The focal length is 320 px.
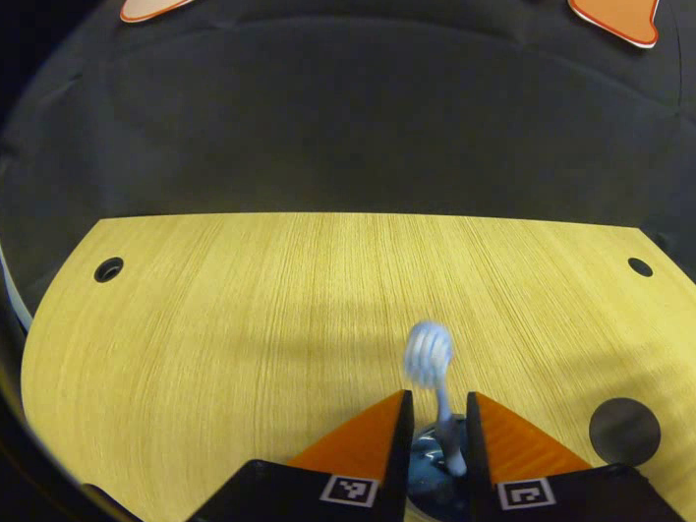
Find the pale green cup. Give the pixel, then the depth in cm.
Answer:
[434,485], 9.9 cm

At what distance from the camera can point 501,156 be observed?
14.75 inches

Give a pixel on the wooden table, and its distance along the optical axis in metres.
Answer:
[207,316], 0.308 metres

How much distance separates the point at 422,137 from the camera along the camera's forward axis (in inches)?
14.21

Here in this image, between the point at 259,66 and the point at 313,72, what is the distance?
0.067 meters

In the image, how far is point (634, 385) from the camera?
21.1 centimetres

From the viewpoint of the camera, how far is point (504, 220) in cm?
46.2

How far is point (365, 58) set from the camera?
28.2 cm

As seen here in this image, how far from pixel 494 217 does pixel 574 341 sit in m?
0.271

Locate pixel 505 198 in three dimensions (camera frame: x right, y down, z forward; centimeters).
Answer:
(24.0, -11.4, 43.4)

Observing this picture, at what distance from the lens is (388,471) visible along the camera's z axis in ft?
0.254

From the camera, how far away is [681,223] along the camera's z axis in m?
0.433

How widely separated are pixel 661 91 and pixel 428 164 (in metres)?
0.409

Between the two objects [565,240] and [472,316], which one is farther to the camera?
[565,240]

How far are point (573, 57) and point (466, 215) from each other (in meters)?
0.322

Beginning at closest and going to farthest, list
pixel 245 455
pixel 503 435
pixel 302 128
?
1. pixel 503 435
2. pixel 245 455
3. pixel 302 128

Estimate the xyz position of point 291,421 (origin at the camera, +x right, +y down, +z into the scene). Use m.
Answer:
(-0.056, 0.145, 0.226)

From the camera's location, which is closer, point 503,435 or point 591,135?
point 503,435

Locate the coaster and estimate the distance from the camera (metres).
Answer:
[623, 431], 0.174 metres

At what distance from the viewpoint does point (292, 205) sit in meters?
0.452

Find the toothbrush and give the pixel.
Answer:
[428,356]
